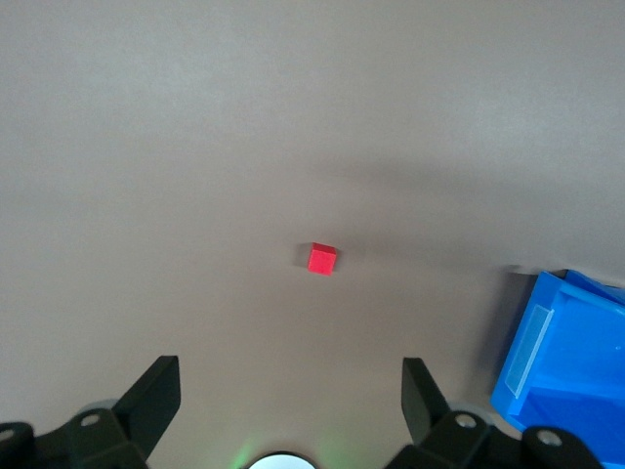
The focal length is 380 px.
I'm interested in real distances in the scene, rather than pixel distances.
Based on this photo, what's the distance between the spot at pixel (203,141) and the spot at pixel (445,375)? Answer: 55.0 cm.
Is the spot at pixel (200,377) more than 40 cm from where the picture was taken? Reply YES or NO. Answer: YES.
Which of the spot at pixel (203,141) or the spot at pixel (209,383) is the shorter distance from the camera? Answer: The spot at pixel (203,141).
